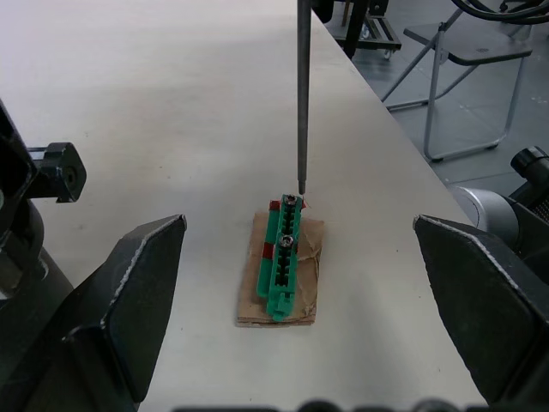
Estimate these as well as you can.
range the small green-brown block at pixel [283, 270] to point [529, 164] = 0.455 m
lens-to-small green-brown block at pixel [283, 270] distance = 0.118 m
foreground pick, point [447, 254] vs point [196, 118] = Point [447, 254]
farther object (point [263, 161] | point [520, 318]) = Point [263, 161]
d(point [428, 239], point [263, 161]) = 0.099 m
dist point [447, 254] to point [538, 239] = 0.278 m
point [529, 164] depth from viewpoint = 0.427 m
